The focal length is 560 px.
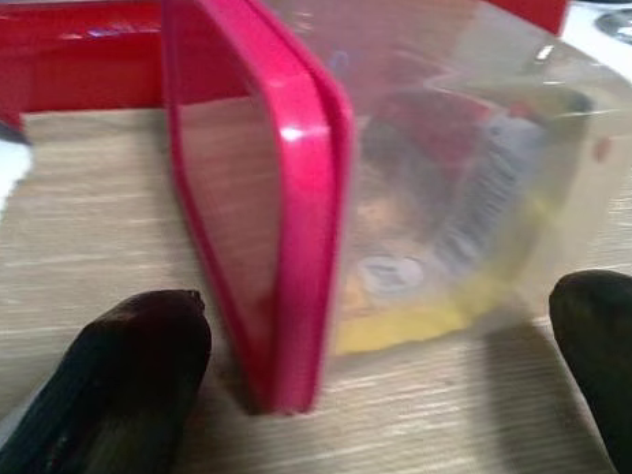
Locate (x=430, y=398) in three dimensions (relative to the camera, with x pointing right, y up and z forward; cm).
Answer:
(2.2, -3.1, 10.5)

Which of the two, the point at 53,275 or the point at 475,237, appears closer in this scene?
the point at 475,237

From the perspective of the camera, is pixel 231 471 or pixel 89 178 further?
pixel 89 178

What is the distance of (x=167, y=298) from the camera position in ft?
0.287

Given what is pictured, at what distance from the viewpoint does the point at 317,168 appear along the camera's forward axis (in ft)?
0.229

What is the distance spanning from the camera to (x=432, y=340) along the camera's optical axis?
0.375 ft

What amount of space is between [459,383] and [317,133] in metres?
0.063

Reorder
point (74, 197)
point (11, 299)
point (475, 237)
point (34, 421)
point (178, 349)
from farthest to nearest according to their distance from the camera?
point (74, 197), point (11, 299), point (475, 237), point (178, 349), point (34, 421)

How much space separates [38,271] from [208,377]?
59mm

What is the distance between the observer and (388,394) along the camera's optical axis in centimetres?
10.6

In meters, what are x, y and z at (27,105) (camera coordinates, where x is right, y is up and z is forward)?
(-0.093, 0.042, 0.182)

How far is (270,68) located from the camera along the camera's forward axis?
0.240ft

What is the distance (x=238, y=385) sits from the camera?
0.353 feet

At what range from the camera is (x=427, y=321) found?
113mm

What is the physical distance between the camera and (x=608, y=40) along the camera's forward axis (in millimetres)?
298

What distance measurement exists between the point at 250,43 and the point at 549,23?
0.568ft
